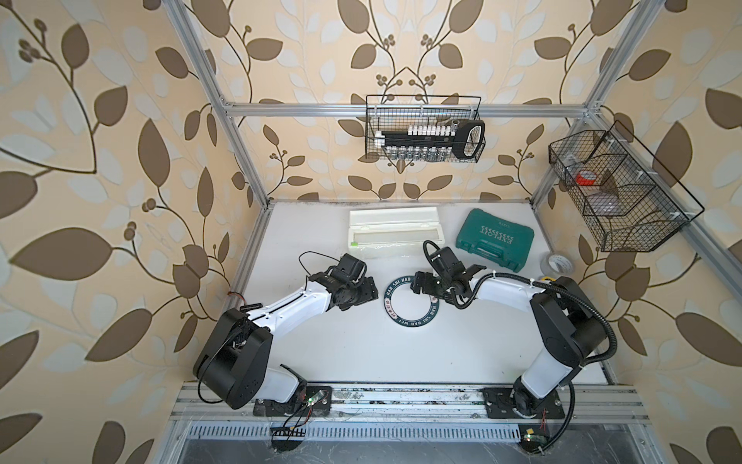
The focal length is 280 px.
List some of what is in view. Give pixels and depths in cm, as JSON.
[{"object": "green tool case", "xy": [505, 243], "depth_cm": 103.0}]
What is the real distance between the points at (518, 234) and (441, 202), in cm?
33.4
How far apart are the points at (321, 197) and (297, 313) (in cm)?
79.2
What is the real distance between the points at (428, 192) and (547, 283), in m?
0.759
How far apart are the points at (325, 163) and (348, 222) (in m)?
0.263
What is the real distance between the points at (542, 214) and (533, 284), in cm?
84.2
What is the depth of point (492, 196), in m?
1.249
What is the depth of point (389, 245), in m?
0.994
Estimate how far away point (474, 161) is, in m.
0.917
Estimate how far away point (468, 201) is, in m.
1.249
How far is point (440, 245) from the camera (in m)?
1.002
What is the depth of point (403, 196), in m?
1.252
